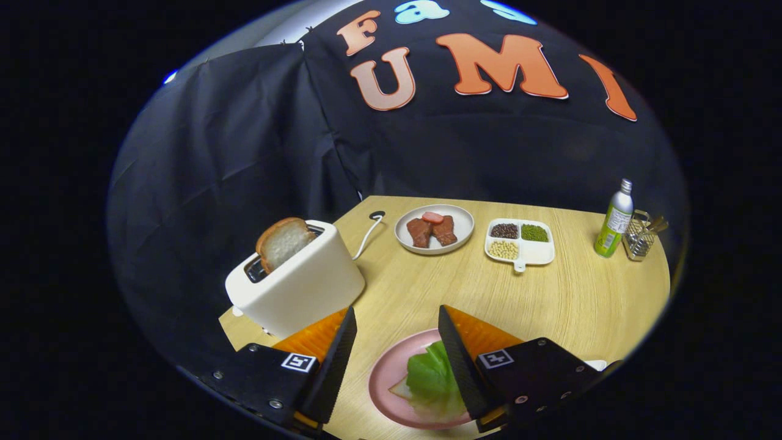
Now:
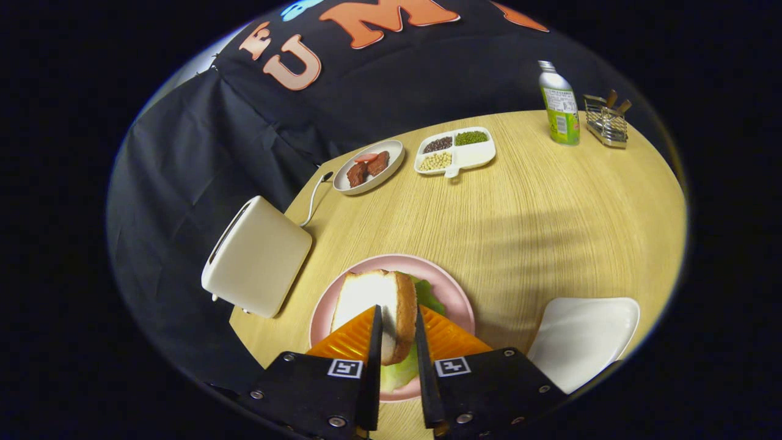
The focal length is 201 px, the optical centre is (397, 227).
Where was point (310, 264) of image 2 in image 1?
[355, 308]
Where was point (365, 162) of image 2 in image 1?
[433, 223]
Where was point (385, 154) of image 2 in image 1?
[450, 219]
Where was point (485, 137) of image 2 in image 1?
[546, 236]
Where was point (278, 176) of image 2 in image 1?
[317, 187]
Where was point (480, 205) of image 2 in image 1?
[534, 299]
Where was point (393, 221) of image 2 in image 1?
[458, 294]
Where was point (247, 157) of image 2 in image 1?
[295, 157]
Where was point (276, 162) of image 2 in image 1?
[321, 173]
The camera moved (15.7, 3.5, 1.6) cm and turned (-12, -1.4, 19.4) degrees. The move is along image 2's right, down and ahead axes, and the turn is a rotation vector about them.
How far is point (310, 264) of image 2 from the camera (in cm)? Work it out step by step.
Match in image 1: (355, 308)
Lens distortion: too large to triangulate
Depth by eye: about 37.7 cm
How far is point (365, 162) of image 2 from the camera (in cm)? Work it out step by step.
Match in image 1: (433, 223)
Lens distortion: too large to triangulate
Depth by eye: about 49.0 cm
